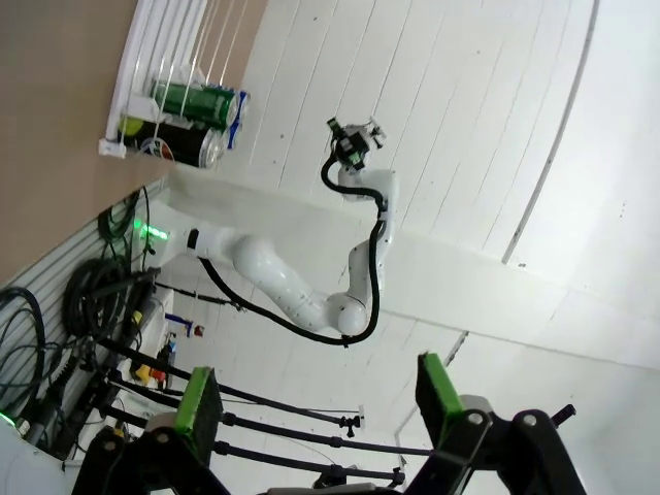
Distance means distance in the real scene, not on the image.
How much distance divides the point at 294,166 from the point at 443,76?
1.022 metres

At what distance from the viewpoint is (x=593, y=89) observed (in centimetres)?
187.5

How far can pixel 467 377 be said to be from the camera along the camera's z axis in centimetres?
283.0

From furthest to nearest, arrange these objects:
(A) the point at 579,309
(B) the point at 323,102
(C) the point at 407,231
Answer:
(A) the point at 579,309, (C) the point at 407,231, (B) the point at 323,102

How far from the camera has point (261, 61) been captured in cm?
185.1

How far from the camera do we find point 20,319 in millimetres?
476

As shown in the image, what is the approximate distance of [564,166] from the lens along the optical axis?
2129mm

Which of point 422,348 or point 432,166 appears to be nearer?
point 432,166

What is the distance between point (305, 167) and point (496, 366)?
2205mm

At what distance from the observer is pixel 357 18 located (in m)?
1.777

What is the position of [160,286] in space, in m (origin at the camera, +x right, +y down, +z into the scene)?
(-0.626, 0.131, 1.303)

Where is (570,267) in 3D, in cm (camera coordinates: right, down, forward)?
(184.6, 12.3, 241.1)

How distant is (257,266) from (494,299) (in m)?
2.060

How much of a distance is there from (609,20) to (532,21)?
677 millimetres

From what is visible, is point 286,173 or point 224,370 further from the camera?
point 224,370

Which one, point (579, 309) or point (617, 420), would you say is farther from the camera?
point (617, 420)

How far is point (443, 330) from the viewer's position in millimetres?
2613

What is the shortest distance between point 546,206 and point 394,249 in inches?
44.09

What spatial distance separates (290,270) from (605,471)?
5.056m

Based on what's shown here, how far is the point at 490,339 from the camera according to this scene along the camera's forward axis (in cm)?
265.3

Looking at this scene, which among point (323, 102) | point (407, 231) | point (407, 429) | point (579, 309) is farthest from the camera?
point (407, 429)

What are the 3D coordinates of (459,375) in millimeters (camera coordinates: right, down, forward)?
(1083, 1021, 2817)

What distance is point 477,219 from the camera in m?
2.264
